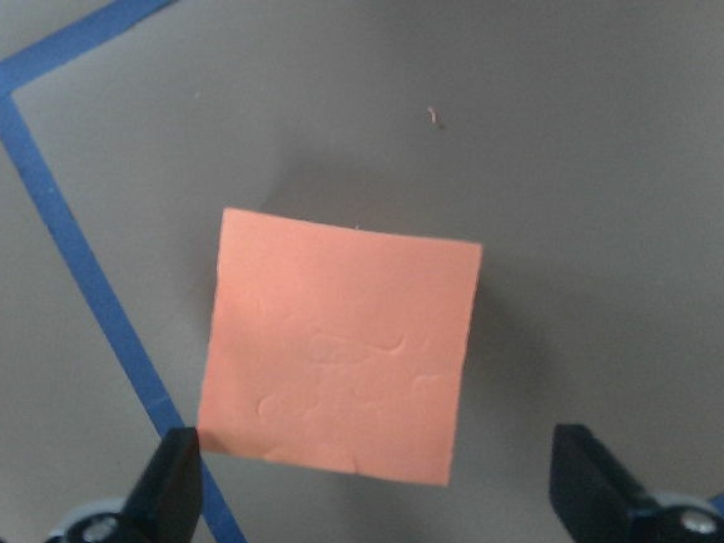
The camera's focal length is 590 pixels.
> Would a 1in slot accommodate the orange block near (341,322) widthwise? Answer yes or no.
no
